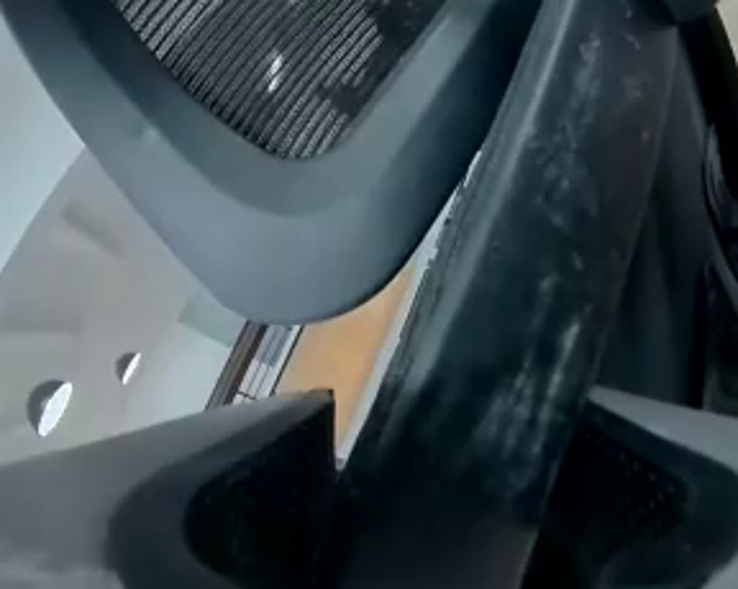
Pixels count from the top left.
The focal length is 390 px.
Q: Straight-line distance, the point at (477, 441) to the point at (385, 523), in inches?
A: 1.2 in
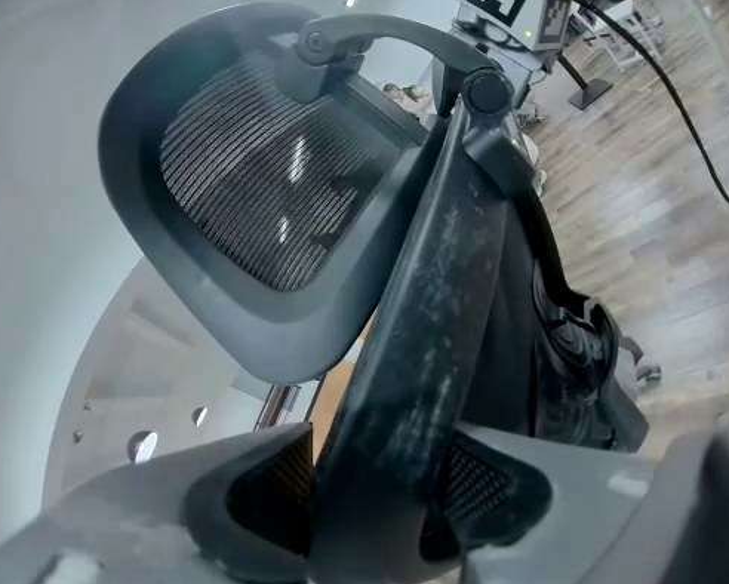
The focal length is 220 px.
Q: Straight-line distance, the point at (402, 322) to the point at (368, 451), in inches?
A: 2.3 in
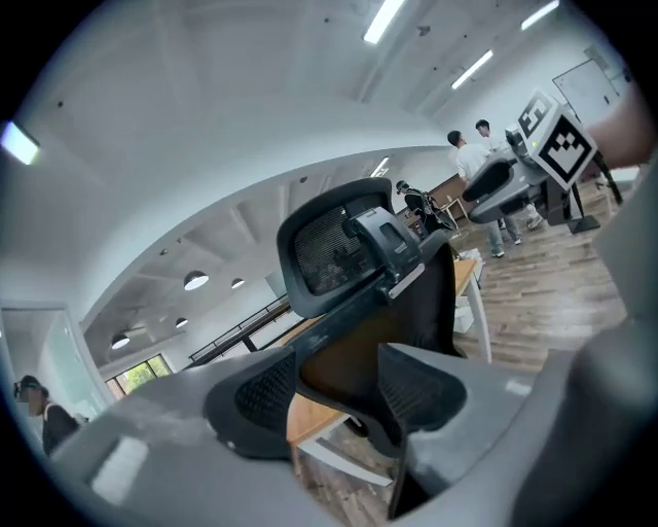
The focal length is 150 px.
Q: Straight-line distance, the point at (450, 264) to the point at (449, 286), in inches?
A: 3.0 in
